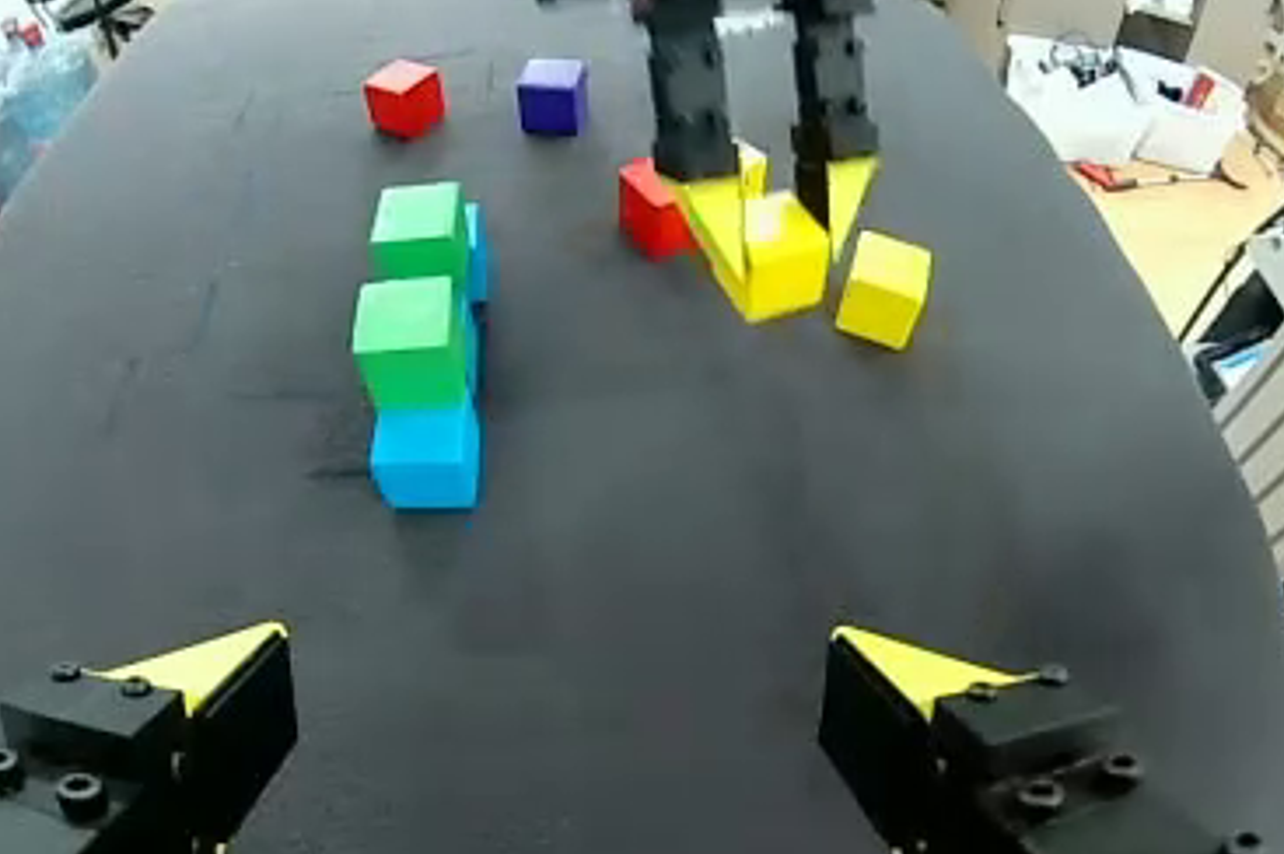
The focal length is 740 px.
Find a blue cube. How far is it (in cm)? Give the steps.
Location: (425, 442)
Endpoints: (372, 455), (477, 455)
Apparent size = 477 − 372 = 105 px
Real size ≈ 3.4 cm
Distance = focal length × real size ÷ apparent size = 740 × 3.4 ÷ 105 = 24.0 cm
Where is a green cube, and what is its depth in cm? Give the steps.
Location: (407, 334)
Endpoints: (411, 281), (411, 407)
Apparent size = 407 − 281 = 126 px
Real size ≈ 4.0 cm
Distance = focal length × real size ÷ apparent size = 740 × 4.0 ÷ 126 = 23.5 cm
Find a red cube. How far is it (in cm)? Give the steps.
Location: (648, 211)
Endpoints: (630, 166), (667, 253)
Apparent size = √((667 − 630)² + (253 − 166)²) = 95 px
Real size ≈ 4.1 cm
Distance = focal length × real size ÷ apparent size = 740 × 4.1 ÷ 95 = 31.9 cm
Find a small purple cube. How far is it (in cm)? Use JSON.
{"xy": [558, 82], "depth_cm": 35.7}
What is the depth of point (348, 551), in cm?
24.0
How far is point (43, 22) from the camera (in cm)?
159.2
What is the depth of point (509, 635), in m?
0.219
